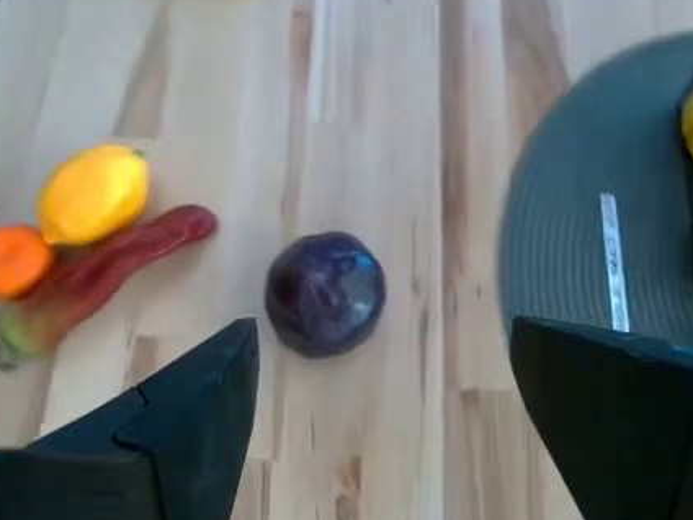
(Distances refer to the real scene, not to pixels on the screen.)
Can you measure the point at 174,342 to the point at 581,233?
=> That's roughly 0.253 meters.
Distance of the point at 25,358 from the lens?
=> 0.297 meters, roughly.
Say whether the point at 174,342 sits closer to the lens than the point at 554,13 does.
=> Yes
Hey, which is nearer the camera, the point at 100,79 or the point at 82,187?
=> the point at 82,187
